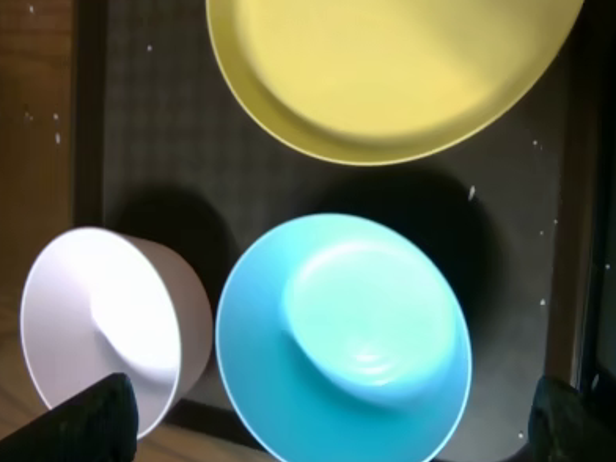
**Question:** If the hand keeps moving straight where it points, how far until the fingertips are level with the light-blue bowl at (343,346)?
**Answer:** About 14.8 cm.

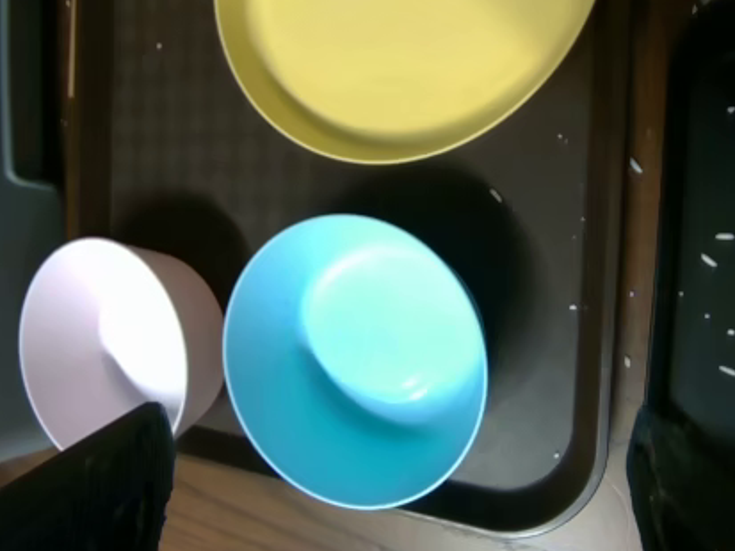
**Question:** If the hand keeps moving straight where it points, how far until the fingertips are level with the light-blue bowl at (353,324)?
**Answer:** About 16.6 cm.

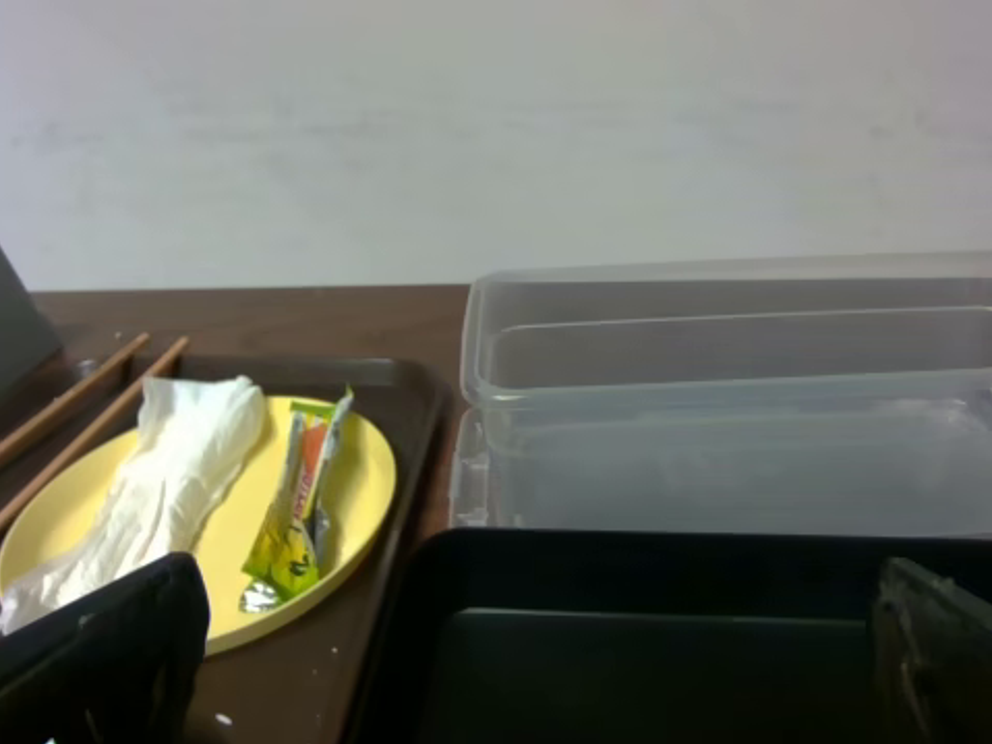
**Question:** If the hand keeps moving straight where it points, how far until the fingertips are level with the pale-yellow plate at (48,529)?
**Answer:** About 19.7 cm.

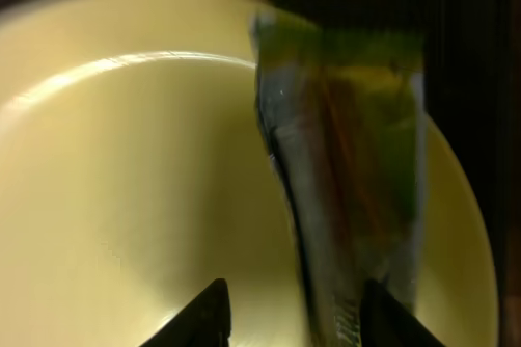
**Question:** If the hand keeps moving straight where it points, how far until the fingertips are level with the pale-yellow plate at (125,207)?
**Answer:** About 3.0 cm.

